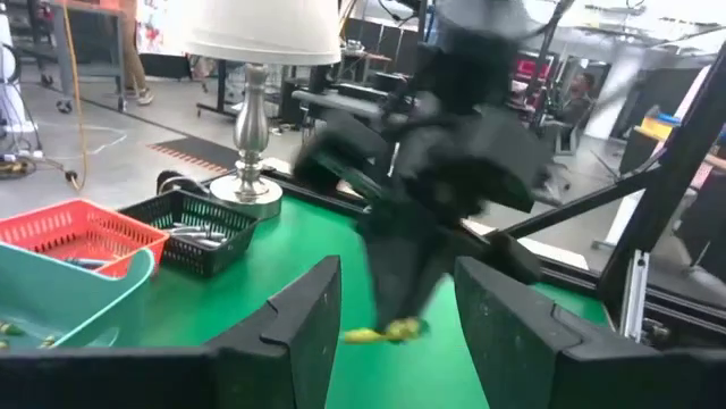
- measured depth of the teal bin seen at (76, 306): 33.7 cm
- the teal bin seen at (76, 306) lateral offset: 28.0 cm left
